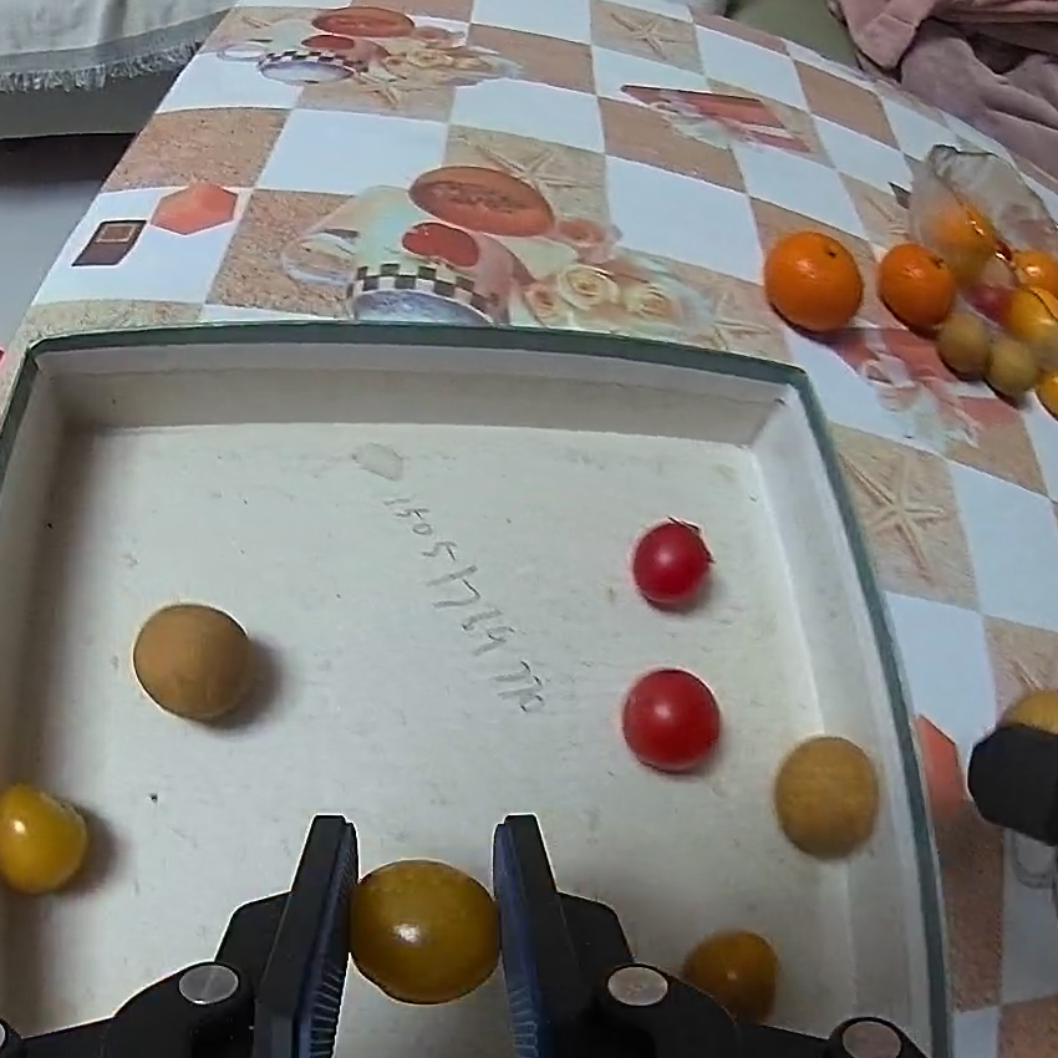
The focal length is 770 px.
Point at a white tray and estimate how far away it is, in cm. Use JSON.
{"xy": [248, 473], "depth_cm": 19.2}
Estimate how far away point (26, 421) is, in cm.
16.4
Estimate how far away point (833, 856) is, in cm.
17.2
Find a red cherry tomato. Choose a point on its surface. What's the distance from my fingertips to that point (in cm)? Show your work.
Where the fingertips would meet: at (424, 841), depth ~ 13.1 cm
Red cherry tomato: at (670, 721), depth ~ 16.0 cm
Ahead = object depth - fingertip depth = 16.0 - 13.1 = 2.9 cm
Right of the fingertips ~ 5.3 cm
Down from the fingertips ~ -1.7 cm
Total distance = sqrt(ahead**2 + right**2 + down**2) = sqrt(2.9**2 + 5.3**2 + (-1.7)**2) = 6.3 cm
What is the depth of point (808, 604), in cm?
19.2
